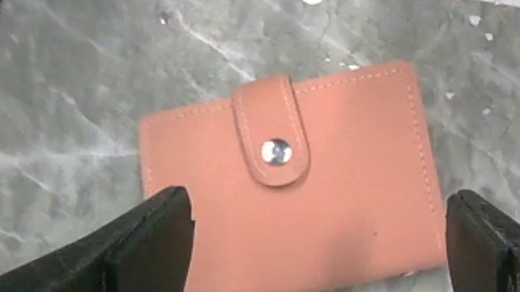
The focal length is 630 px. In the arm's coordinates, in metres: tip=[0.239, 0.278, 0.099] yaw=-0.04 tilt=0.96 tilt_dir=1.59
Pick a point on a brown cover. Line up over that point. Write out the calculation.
Brown cover: at (350, 216)
Where the gripper would land: (351, 188)
Gap right in the picture ≈ -0.001 m
Gap up in the picture ≈ -0.009 m
Picture right, in the arm's axes = (cos(yaw), sin(yaw)) = (cos(-0.04), sin(-0.04)) = (0.999, -0.040)
Picture up, in the arm's axes = (-sin(yaw), cos(yaw)) = (0.040, 0.999)
Move = gap right × picture right + gap up × picture up = -0.001 × (0.999, -0.040) + (-0.009) × (0.040, 0.999) = (-0.001, -0.009) m
Goal = tip + move = (0.239, 0.278) + (-0.001, -0.009) = (0.238, 0.269) m
Distance to move = √((-0.001)² + (-0.009)²) = 0.009 m
Already lined up (within 0.02 m)? 0.009 < 0.02, so yes
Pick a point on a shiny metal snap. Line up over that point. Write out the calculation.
Shiny metal snap: at (275, 152)
Where the gripper would land: (351, 188)
Gap right in the picture ≈ -0.028 m
Gap up in the picture ≈ 0.013 m
Picture right, in the arm's axes = (cos(yaw), sin(yaw)) = (cos(-0.04), sin(-0.04)) = (0.999, -0.040)
Picture up, in the arm's axes = (-sin(yaw), cos(yaw)) = (0.040, 0.999)
Move = gap right × picture right + gap up × picture up = -0.028 × (0.999, -0.040) + 0.013 × (0.040, 0.999) = (-0.027, 0.014) m
Goal = tip + move = (0.239, 0.278) + (-0.027, 0.014) = (0.212, 0.292) m
Distance to move = √((-0.027)² + 0.014²) = 0.030 m
Already lined up (within 0.02 m)? 0.030 ≥ 0.02, so no
